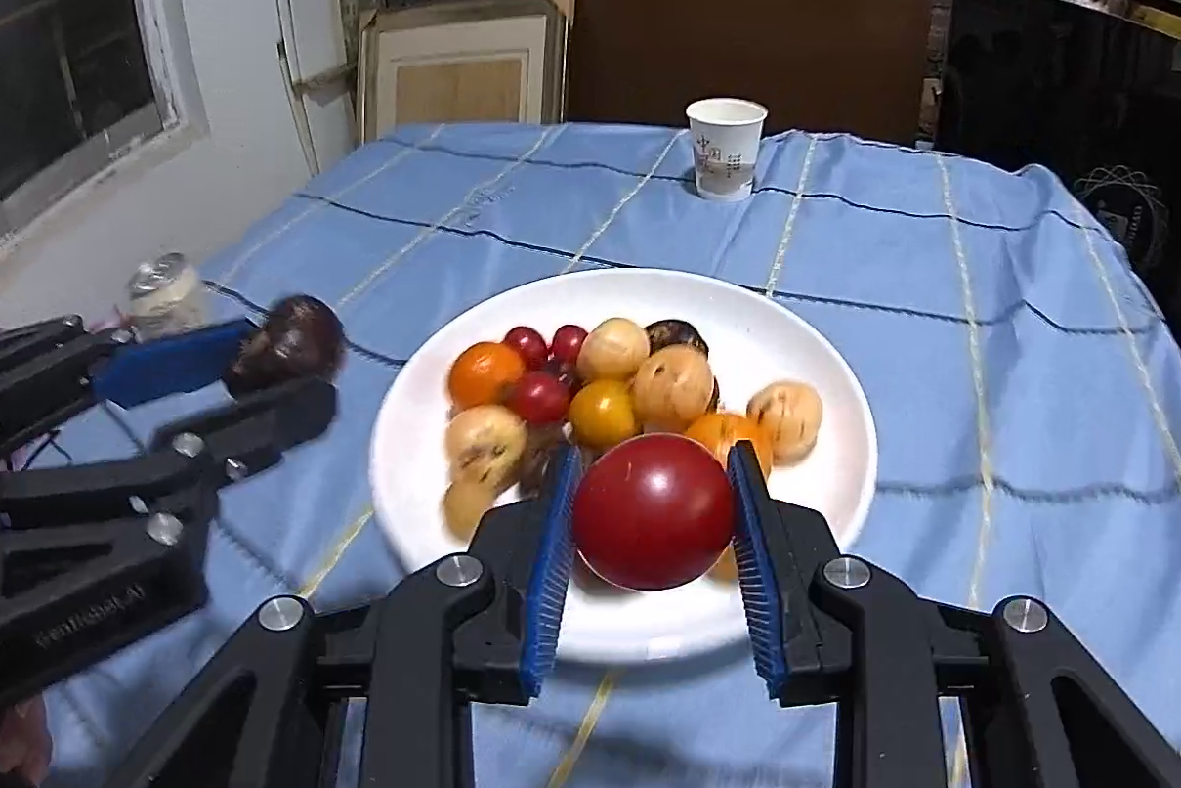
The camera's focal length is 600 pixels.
- Guess how far the blue checked cloth near (944, 326) is from the lens. A rough figure will do.
- 40 cm
- Guess how far the paper cup near (726, 148) is from the lens. A rough figure will do.
- 52 cm
- Guess how far the red tomato near (653, 510) is from the lens. A rough figure will do.
- 10 cm
- Guess how far the white plate near (800, 334) is from the lens. A rough figure will do.
- 35 cm
- How wide does the hand have to open to take the paper cup near (726, 148)? A rough figure will do.
- 6 cm
